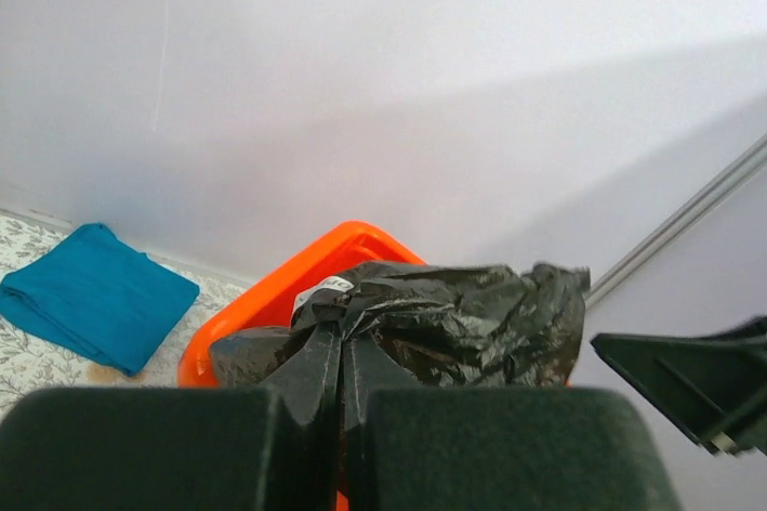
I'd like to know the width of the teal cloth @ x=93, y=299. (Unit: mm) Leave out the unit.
221
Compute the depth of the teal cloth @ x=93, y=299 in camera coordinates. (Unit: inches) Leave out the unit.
26.9
